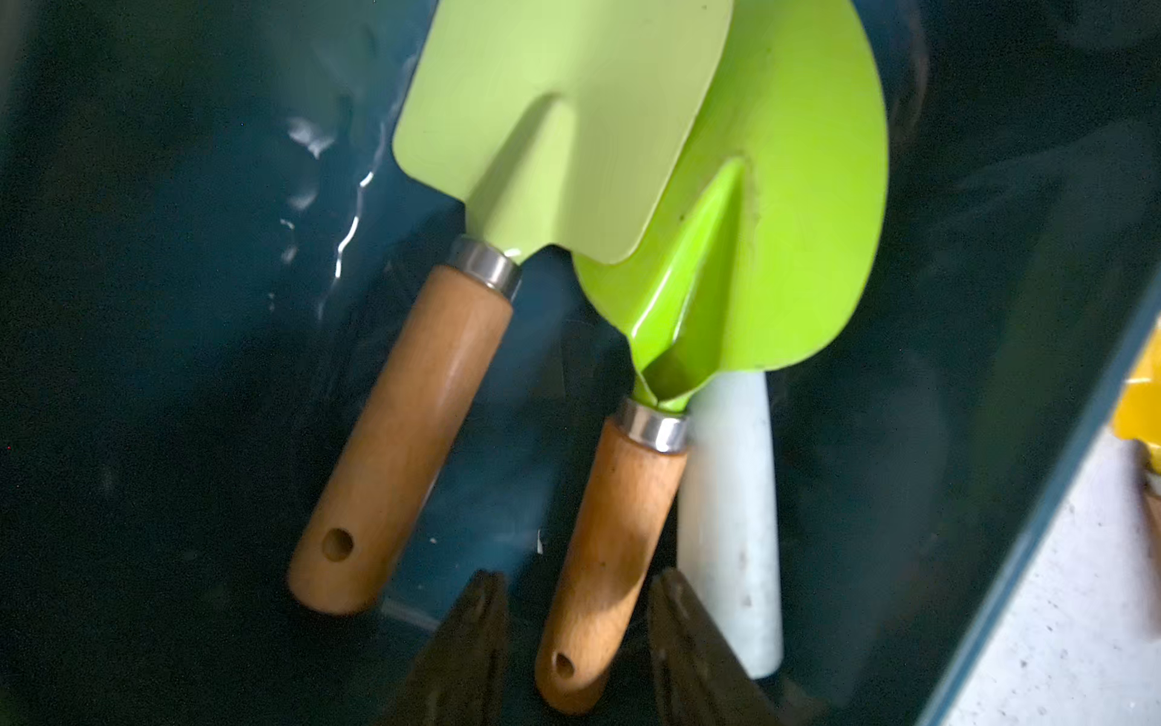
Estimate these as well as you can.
<question>Moving the center of a region of interest from the bright green shovel at (735, 291) over to the wooden handle at (360, 525), is the horizontal move to the left or right?</question>
<answer>left</answer>
<question>Which sideways nudge to the wooden handle at (360, 525) is the risky one with the bright green shovel at (735, 291) nearby, right or left from the camera's view?</question>
<answer>right</answer>
<question>Scanning the photo from top to bottom, do you reach the wooden handle at (360, 525) before the bright green shovel at (735, 291)?</question>
<answer>no</answer>
